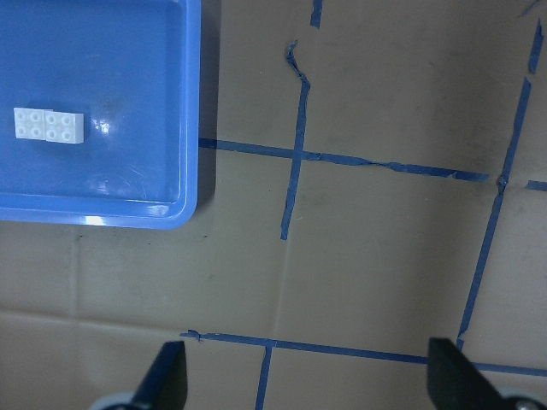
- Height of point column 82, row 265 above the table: 0 mm
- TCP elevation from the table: 306 mm
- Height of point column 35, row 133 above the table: 20 mm
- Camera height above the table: 449 mm
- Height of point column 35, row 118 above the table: 20 mm
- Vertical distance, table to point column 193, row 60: 30 mm
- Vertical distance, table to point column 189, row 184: 30 mm
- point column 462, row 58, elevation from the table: 0 mm
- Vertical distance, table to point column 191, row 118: 30 mm
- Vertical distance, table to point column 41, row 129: 20 mm
